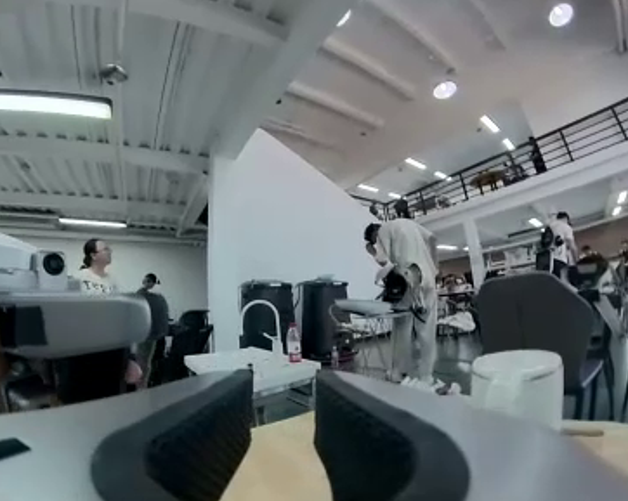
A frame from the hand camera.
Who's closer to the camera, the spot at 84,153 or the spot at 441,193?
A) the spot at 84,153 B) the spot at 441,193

A)

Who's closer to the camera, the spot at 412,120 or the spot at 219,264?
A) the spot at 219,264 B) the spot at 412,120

A)

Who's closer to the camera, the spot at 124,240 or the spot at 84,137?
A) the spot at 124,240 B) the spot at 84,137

B)

